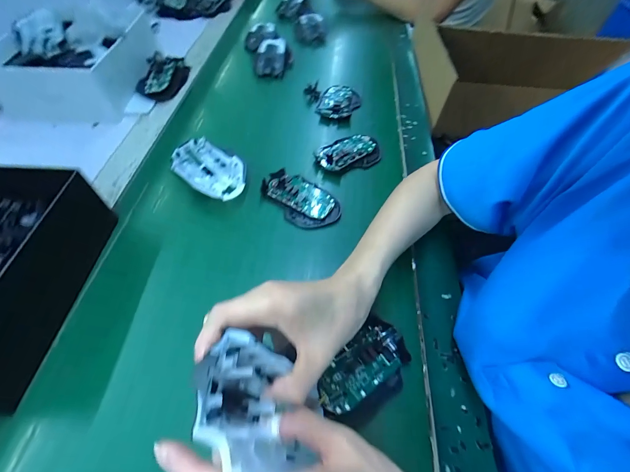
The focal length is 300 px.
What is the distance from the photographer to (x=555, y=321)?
21.0 cm

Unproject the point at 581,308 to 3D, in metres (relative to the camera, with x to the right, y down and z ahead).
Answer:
(0.174, 0.047, 0.196)

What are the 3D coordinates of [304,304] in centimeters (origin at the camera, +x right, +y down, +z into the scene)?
(-0.7, 4.6, 20.4)

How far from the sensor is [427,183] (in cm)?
36.6

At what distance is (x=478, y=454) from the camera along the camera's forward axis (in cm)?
26.3

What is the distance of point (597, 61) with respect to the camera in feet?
2.779

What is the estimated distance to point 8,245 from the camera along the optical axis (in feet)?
1.128

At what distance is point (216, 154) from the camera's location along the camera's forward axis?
0.429m

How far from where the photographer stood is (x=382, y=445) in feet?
0.894

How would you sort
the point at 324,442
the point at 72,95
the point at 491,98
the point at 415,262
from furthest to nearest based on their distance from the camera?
the point at 491,98 > the point at 72,95 > the point at 415,262 > the point at 324,442

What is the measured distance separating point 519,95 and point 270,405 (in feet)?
3.563

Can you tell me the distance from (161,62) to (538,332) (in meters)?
0.719

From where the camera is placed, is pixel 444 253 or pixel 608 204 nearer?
pixel 608 204

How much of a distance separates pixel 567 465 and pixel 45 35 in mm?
907

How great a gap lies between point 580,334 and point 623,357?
23mm

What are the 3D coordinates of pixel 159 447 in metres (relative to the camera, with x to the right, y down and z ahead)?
(-0.076, 0.104, 0.148)

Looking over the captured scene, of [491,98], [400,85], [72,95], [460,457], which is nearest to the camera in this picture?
[460,457]

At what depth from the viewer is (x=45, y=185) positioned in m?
0.343

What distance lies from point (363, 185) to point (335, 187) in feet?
0.159

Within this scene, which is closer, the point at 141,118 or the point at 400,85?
the point at 141,118

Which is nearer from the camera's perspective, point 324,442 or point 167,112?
point 324,442

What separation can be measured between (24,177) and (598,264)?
533 mm

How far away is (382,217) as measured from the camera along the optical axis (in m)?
0.327
